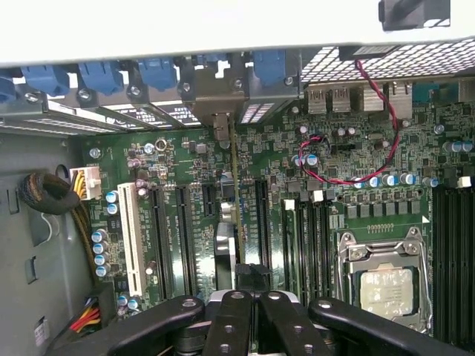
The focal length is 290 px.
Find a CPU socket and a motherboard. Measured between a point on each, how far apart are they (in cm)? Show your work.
CPU socket: pixel (381, 276), depth ≈ 23.3 cm
Motherboard: pixel (183, 192), depth ≈ 22.7 cm
Gap in the image plane ≈ 17.2 cm
Depth gap = 23.3 - 22.7 = 0.6 cm
Straight-line distance = √(gap in the image plane² + depth gap²) = √(17.2² + 0.6²) = 17.2 cm
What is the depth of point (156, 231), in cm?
22.9
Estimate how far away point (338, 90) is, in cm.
20.5
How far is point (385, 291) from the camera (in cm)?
23.4
